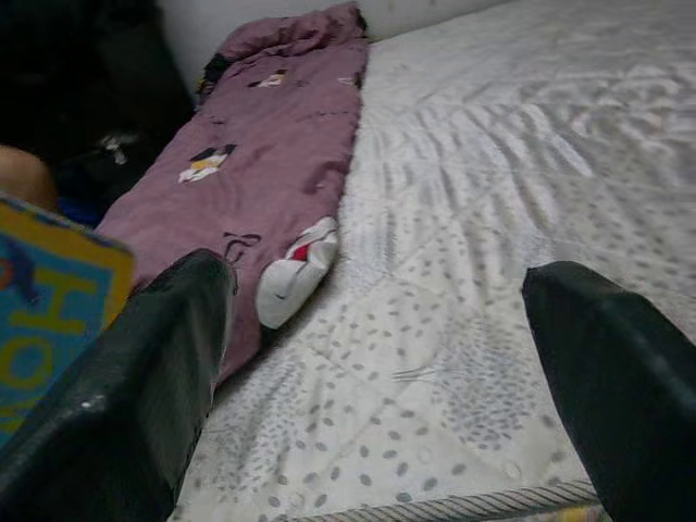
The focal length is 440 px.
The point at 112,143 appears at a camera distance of 45.0 inches.
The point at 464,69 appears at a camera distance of 33.4 inches.
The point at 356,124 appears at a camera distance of 29.3 inches.
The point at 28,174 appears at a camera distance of 34.7 inches.
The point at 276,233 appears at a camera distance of 18.7 inches.
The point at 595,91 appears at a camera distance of 23.7 inches.
